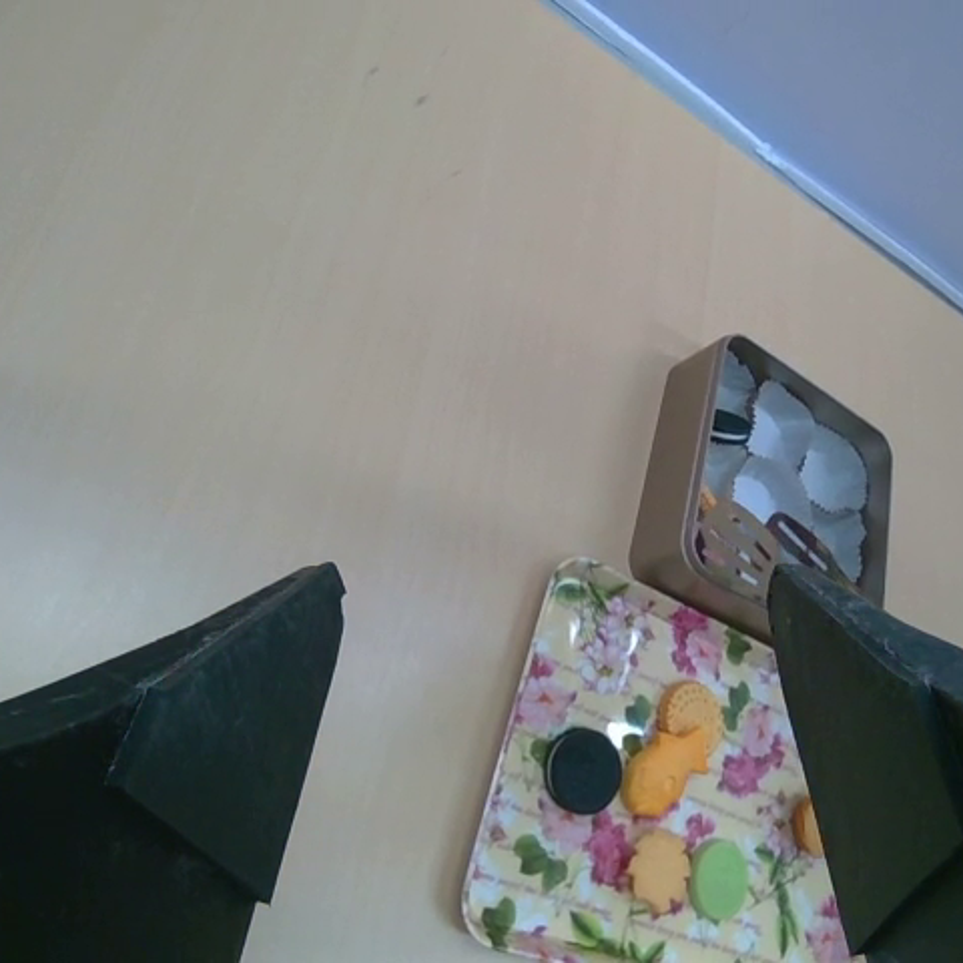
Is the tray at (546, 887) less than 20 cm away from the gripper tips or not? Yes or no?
No.
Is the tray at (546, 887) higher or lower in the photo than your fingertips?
Lower.
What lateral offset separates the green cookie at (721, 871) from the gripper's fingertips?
8.9 cm to the right.
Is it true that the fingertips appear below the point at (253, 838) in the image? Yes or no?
No.
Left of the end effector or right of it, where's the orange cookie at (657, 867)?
Right.
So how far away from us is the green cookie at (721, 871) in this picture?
Approx. 47.3 cm.
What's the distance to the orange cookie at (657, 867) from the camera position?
Approx. 44.2 cm.
